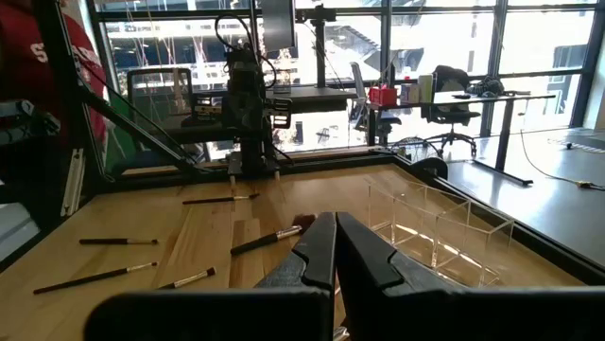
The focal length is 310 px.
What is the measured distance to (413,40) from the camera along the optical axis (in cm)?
347.7

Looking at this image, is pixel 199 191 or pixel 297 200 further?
pixel 199 191

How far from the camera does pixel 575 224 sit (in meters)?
2.048

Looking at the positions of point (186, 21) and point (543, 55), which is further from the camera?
point (543, 55)

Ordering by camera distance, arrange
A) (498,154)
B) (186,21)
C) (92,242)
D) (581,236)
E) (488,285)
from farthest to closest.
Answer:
(498,154)
(186,21)
(581,236)
(92,242)
(488,285)

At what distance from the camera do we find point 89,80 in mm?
699

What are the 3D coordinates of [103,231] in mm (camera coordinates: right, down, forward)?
(-348, 103, 517)

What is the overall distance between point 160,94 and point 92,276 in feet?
6.983

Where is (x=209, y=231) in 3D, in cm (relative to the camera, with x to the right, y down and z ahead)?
(-16.2, 9.9, 50.3)

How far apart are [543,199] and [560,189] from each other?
30.6 cm

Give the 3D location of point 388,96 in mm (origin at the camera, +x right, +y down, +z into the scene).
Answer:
(624, -584, 2405)

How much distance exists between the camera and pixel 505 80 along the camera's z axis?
3725mm

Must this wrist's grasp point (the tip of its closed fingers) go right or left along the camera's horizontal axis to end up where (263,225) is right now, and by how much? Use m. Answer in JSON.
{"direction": "left", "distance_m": 0.086}

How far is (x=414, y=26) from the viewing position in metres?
3.440

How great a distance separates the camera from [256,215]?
0.552 m

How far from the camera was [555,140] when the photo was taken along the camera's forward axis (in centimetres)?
374.8

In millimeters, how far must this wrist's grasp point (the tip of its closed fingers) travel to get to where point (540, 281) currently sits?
373

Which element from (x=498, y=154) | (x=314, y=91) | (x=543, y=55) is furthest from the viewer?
(x=543, y=55)

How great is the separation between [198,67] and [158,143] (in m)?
2.504

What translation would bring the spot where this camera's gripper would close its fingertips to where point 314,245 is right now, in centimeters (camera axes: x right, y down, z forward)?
(-0.9, 0.0, -3.2)

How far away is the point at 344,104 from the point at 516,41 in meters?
3.594

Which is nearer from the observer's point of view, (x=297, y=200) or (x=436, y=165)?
(x=297, y=200)

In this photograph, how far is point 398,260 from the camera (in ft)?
0.228

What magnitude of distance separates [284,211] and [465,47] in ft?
12.585

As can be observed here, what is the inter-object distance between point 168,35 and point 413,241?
3077 mm

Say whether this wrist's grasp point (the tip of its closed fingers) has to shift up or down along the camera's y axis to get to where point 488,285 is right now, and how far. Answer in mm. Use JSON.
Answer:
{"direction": "down", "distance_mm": 113}

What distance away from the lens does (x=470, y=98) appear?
2.563 m
